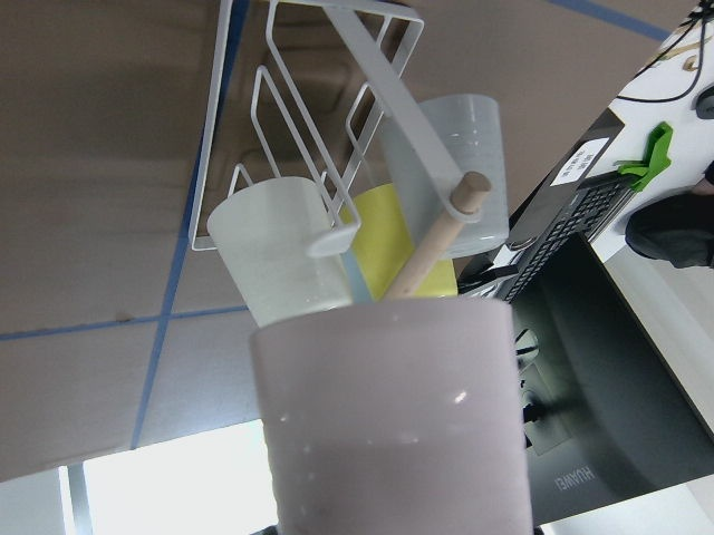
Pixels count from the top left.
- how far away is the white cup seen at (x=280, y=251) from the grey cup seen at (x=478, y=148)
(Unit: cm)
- 11.3 cm
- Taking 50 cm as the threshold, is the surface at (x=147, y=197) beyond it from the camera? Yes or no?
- No
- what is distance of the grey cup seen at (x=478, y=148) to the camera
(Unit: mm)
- 263 mm
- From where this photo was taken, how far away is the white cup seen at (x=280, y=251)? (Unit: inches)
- 9.9 in
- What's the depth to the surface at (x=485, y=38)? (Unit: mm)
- 359 mm
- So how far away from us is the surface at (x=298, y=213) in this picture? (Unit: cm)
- 25.5 cm
